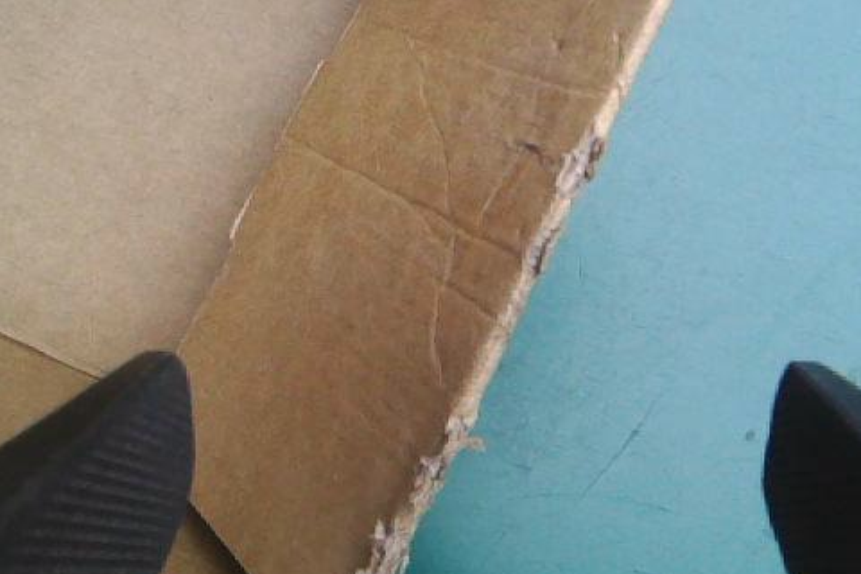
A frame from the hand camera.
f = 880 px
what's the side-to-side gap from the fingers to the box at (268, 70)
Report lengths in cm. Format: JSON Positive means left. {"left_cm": 6.7}
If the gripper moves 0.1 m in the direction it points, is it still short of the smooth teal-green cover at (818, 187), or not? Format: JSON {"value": true}
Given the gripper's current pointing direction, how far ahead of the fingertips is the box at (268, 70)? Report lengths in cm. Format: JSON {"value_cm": 17.7}
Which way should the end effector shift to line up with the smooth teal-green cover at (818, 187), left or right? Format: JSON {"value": "right"}
